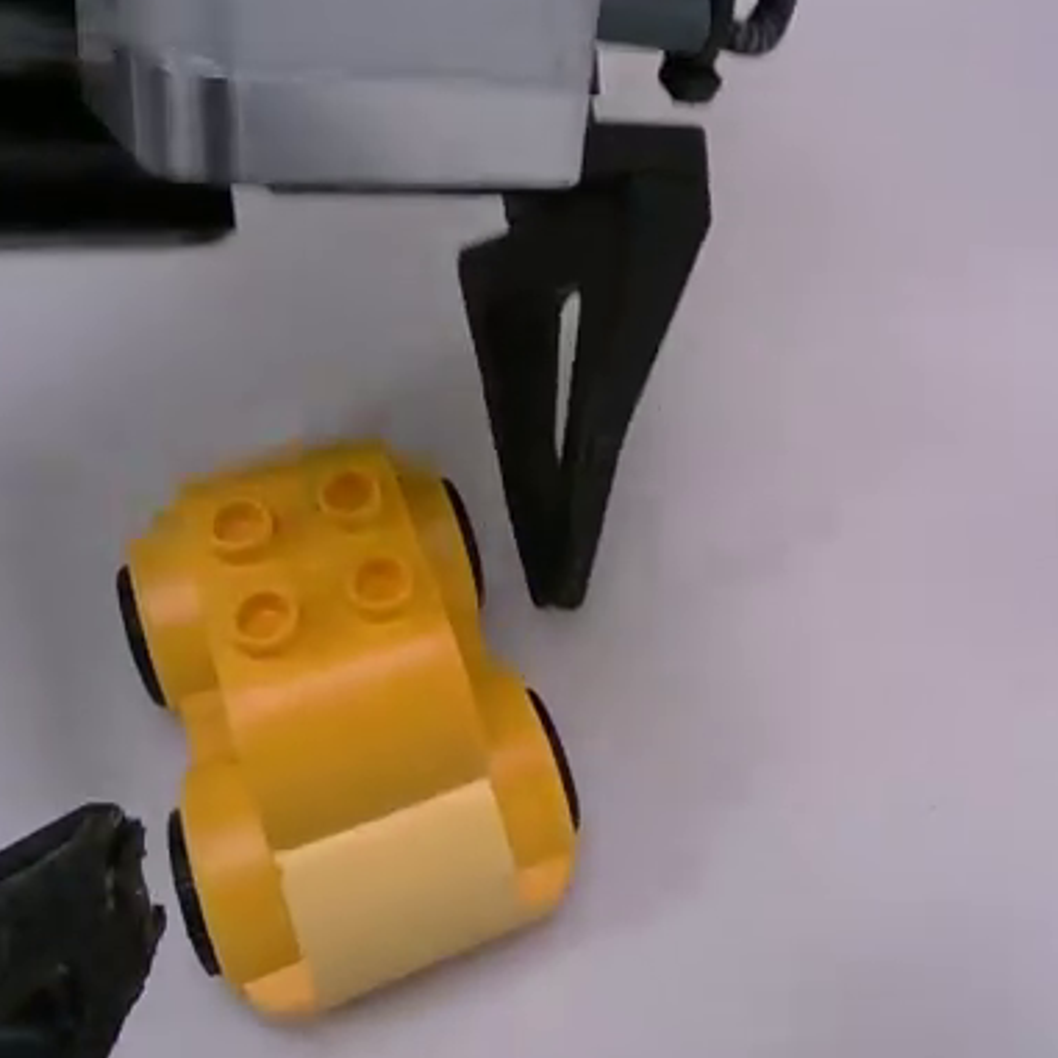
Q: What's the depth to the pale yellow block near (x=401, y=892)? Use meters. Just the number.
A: 0.157
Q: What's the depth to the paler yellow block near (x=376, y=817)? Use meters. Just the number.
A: 0.156
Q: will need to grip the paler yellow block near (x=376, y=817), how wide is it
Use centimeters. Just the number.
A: 5.0
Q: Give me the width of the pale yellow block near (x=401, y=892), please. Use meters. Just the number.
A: 0.031
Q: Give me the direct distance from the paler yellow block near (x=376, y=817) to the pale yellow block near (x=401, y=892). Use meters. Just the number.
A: 0.012
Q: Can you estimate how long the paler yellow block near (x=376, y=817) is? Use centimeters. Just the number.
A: 8.2
